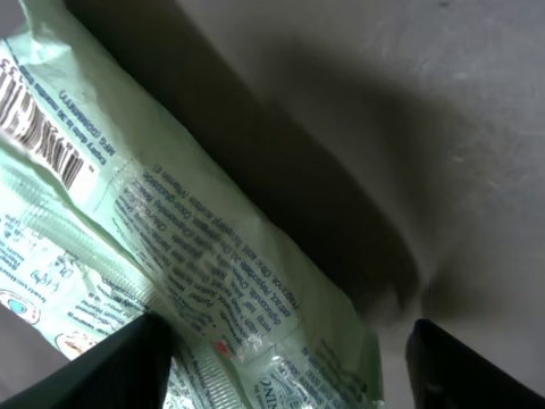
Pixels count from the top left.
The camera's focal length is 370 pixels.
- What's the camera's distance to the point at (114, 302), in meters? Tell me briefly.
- Looks like 0.093 metres.
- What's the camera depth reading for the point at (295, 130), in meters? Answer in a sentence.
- Its depth is about 0.086 metres.
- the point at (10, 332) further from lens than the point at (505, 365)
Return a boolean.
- true
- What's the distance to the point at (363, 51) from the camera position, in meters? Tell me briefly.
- About 0.076 metres from the camera.
